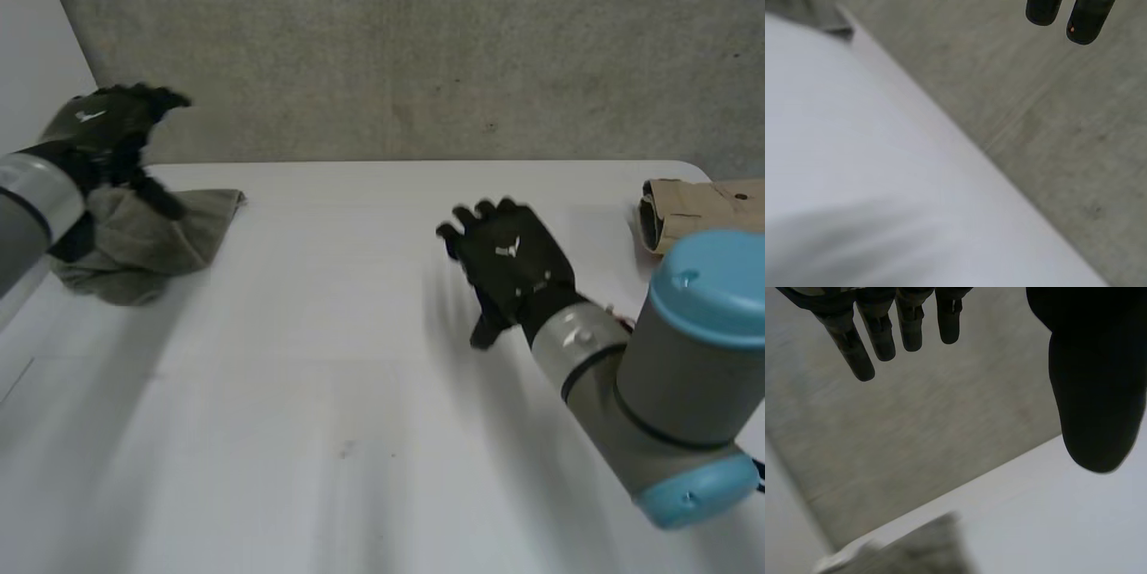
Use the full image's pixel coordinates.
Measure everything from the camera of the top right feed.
<question>What's the z-distance of the spot at x=798, y=221 from the camera? [centimeters]</question>
<answer>26.2 cm</answer>
<question>what is distance between the spot at x=813, y=170 and the spot at x=1101, y=85
[centimeters]</question>
<answer>49.4 cm</answer>
<question>what is distance between the spot at x=798, y=221 and the spot at x=1081, y=74
[centimeters]</question>
<answer>52.9 cm</answer>
<question>When you look at this photo, can you tell me which of the two, the spot at x=813, y=170 or the spot at x=1081, y=74, is positioned farther away from the camera that took it?</question>
<answer>The spot at x=1081, y=74</answer>
<question>Okay, the spot at x=925, y=208 versus the spot at x=1101, y=85: which one's closer to the camera?</question>
<answer>The spot at x=925, y=208</answer>
